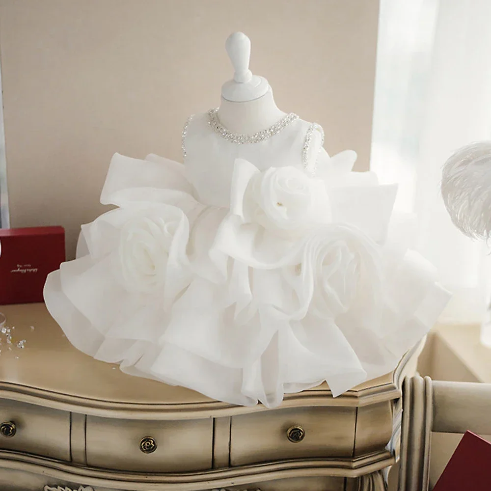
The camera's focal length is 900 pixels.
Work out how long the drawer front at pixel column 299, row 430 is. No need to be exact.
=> 0.2 m
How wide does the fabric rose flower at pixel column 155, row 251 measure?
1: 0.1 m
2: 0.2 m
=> 1
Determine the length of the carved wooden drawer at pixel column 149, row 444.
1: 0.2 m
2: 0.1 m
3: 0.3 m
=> 1
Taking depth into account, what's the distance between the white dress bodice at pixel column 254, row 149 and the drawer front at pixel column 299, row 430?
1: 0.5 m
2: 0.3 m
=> 1
